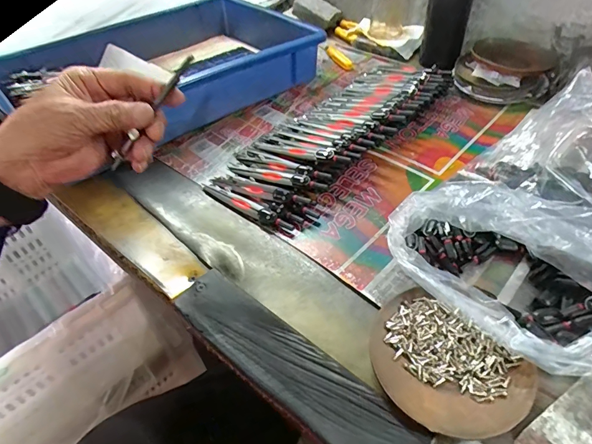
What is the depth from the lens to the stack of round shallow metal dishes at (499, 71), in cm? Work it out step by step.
Edges: (454, 67), (556, 78)
Real size parallel to the image plane ≈ 15.3 cm
Size in pixels = sqrt((556 - 454)^2 + (78 - 67)^2) = 103 px
Focal length ≈ 390 px
Depth = focal length * real size / size in pixels = 390 * 15.3 / 103 = 57.9 cm
